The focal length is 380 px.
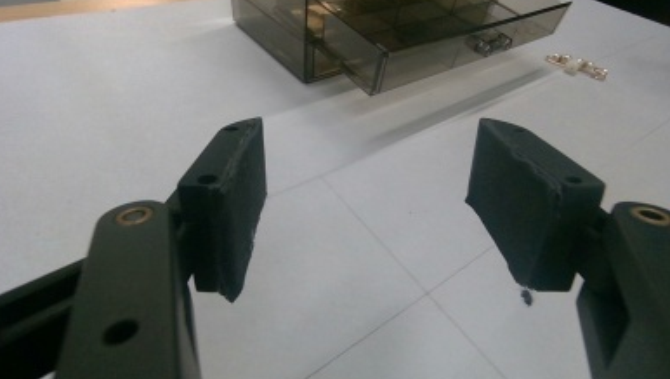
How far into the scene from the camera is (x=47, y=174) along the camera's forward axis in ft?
0.683

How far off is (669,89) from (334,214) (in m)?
0.369

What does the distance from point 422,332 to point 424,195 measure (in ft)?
0.277

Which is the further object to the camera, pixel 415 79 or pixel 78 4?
pixel 78 4

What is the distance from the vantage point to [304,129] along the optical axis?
0.257 metres

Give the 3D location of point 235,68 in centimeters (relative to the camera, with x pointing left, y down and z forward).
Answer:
(8.2, -9.9, 30.7)

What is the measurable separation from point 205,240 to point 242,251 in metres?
0.012

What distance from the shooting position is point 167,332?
0.169 ft

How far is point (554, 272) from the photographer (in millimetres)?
83

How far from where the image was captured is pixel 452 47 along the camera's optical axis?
253 millimetres

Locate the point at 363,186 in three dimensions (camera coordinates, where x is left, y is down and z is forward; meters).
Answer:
(-0.017, -0.002, 0.223)

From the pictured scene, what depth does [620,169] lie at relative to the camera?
0.841 feet

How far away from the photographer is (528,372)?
0.506 feet

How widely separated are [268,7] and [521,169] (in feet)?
0.895

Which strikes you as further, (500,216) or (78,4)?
(78,4)

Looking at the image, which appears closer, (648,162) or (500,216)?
(500,216)

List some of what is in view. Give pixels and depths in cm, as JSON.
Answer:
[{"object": "drawer", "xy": [429, 26], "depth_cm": 32.7}]

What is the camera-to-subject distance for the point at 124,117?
0.818 feet
